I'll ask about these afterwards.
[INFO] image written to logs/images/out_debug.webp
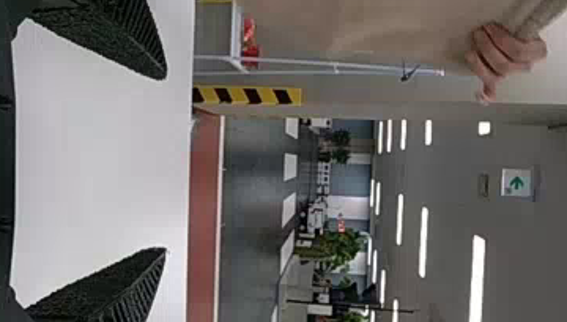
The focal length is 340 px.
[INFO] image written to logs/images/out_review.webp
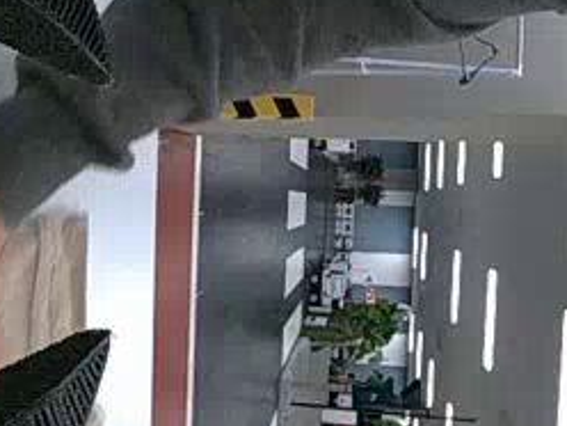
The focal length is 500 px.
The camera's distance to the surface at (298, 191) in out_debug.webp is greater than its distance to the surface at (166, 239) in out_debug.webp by 8.30 meters.
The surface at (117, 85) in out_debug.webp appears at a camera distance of 0.37 meters.
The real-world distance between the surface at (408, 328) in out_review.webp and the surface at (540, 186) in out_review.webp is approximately 4.37 meters.
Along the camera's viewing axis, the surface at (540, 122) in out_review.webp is 2.06 meters out.
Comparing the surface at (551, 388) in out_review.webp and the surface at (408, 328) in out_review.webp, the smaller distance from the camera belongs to the surface at (551, 388) in out_review.webp.
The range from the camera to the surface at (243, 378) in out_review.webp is 4.52 meters.
